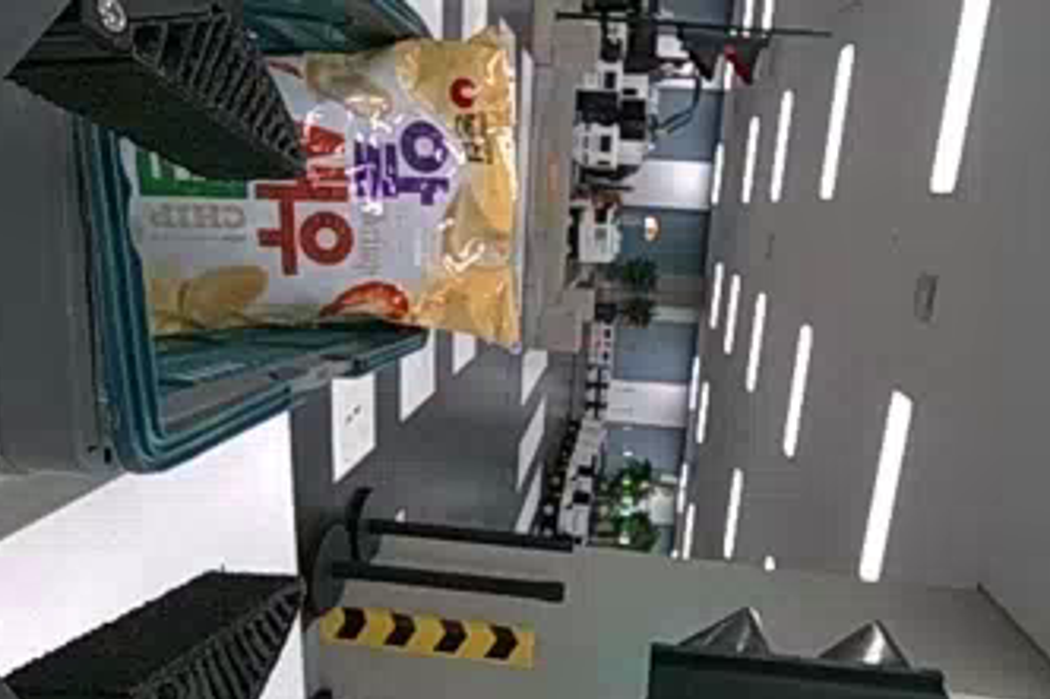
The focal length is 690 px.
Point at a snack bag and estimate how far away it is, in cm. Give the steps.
Position in the image: (374, 238)
Edges: (314, 55), (325, 321)
Apparent size = √((325 − 314)² + (321 − 55)²) = 266 px
Real size ≈ 14.6 cm
Distance from the camera = focal length × real size ÷ apparent size = 690 × 14.6 ÷ 266 = 37.9 cm
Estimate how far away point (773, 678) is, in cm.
167.3
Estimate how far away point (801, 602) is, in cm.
284.4
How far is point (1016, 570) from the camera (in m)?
2.770
